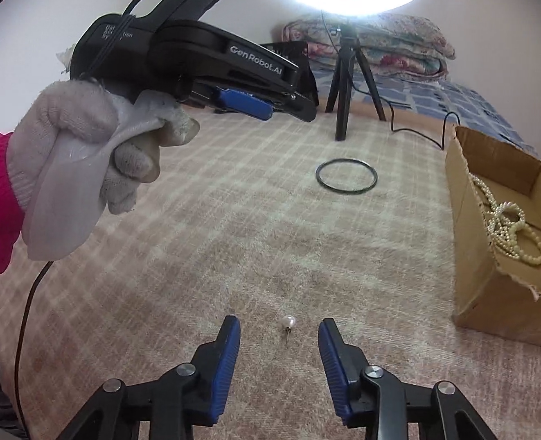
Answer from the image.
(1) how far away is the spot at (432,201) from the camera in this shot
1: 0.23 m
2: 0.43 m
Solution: 1
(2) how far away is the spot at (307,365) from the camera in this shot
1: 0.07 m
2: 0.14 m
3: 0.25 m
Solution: 2
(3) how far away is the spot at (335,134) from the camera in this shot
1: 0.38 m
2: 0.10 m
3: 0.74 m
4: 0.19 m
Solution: 1
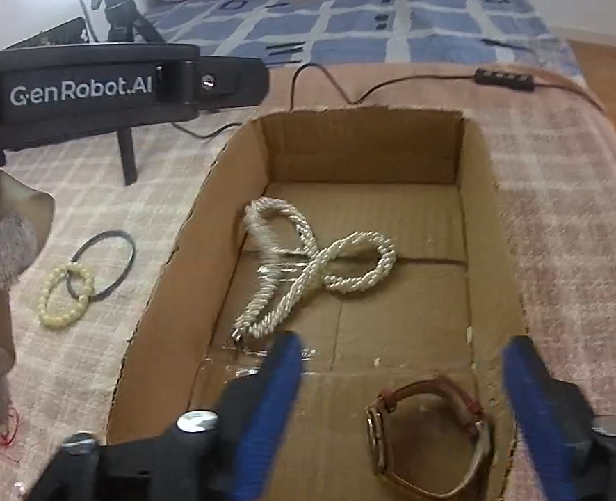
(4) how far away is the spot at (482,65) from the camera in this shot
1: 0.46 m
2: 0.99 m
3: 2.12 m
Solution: 1
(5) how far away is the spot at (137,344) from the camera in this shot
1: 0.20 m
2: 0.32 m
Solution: 1
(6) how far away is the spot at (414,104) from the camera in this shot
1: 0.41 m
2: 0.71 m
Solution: 1
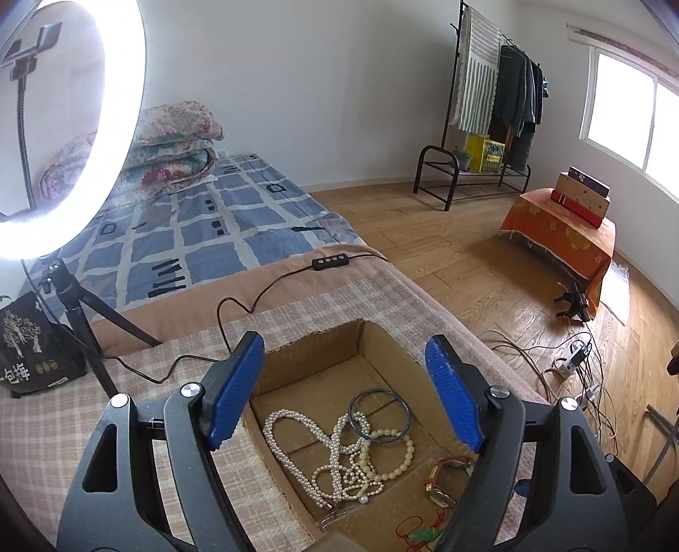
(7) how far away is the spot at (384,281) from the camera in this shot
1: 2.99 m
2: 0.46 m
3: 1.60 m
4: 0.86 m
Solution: 2
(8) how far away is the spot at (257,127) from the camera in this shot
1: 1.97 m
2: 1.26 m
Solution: 2
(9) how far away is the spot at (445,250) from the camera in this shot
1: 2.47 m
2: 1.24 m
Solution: 2
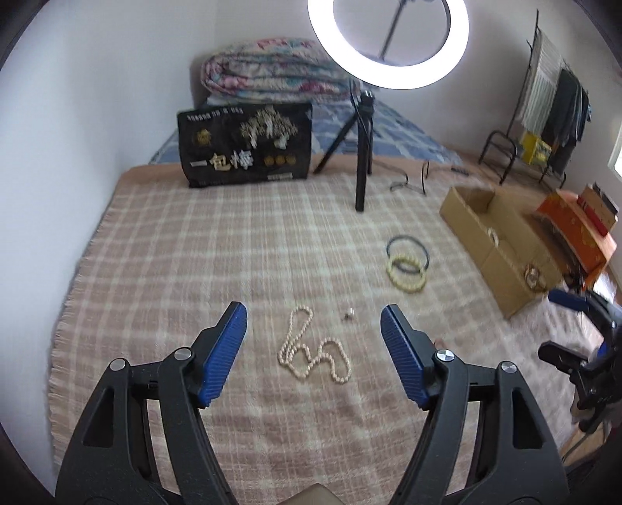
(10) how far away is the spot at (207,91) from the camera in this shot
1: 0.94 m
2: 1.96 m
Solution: 1
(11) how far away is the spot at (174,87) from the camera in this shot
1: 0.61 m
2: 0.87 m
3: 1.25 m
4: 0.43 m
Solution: 1
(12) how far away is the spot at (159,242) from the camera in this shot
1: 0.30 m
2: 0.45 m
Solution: 1
